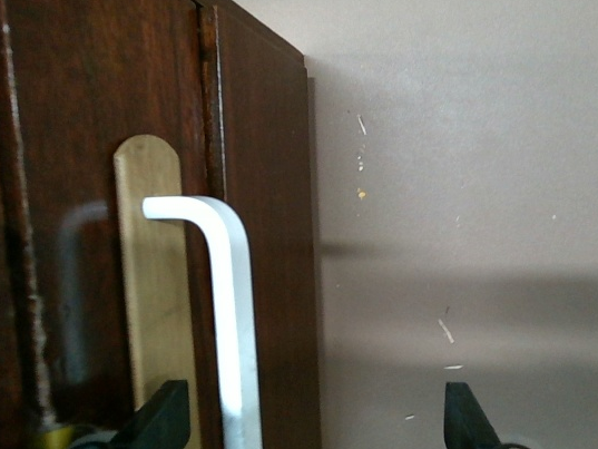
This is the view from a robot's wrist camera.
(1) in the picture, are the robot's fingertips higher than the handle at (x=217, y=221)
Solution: Nope
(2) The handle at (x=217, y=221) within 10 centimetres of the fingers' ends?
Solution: Yep
